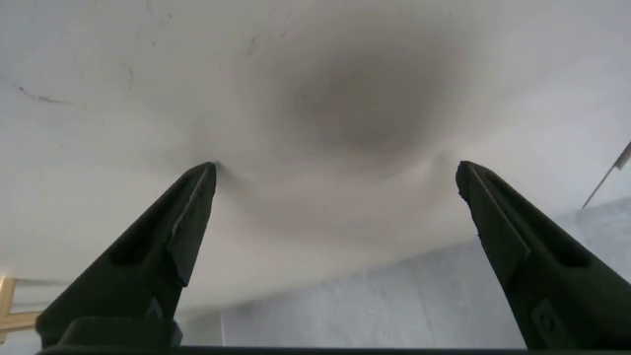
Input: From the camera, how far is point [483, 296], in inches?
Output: The depth is 20.3 inches.
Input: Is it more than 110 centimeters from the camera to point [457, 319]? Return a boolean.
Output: false
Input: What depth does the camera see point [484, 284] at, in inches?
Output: Point [484, 284] sits about 20.5 inches away.
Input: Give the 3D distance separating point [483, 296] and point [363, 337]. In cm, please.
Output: That's roughly 23.0 centimeters.
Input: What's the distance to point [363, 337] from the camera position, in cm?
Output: 60.7 centimeters.
